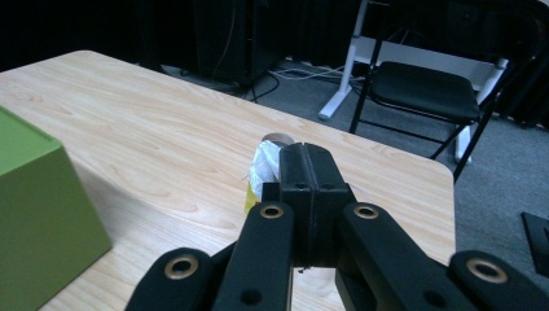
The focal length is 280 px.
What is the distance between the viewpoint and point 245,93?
1.776m

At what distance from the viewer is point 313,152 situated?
11.9 centimetres

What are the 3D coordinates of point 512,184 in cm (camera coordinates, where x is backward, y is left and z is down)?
(-135.6, -115.6, 14.3)

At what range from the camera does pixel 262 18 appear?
5.122 feet

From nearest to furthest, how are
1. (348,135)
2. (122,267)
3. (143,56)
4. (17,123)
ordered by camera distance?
(17,123) < (122,267) < (348,135) < (143,56)

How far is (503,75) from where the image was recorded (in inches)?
32.65

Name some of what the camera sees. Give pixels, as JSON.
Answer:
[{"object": "small white-and-yellow packet", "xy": [262, 170]}]

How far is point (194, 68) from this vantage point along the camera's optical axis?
1.564m

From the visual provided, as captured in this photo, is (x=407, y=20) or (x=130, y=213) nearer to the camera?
(x=130, y=213)

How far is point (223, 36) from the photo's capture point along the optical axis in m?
1.473

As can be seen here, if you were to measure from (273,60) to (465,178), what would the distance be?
1.354 metres

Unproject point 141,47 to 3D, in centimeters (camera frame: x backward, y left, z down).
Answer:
(-146.2, 69.0, -56.3)

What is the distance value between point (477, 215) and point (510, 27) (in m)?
0.761

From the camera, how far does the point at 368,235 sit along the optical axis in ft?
0.209

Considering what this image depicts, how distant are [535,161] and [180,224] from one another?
1.958 m

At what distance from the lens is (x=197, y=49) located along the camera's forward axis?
4.834 feet

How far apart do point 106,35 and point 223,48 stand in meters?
0.556

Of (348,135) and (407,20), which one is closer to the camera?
(348,135)
